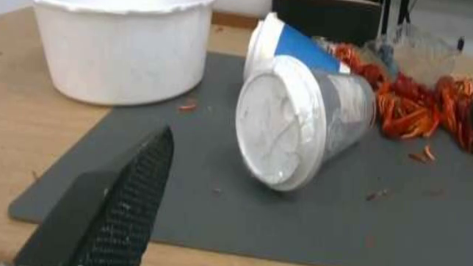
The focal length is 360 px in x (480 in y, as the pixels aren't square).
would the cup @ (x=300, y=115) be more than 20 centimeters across nope
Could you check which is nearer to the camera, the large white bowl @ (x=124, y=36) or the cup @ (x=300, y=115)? The closer one is the cup.
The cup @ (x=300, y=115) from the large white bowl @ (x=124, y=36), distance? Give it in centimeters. The distance is about 22.1 centimeters.
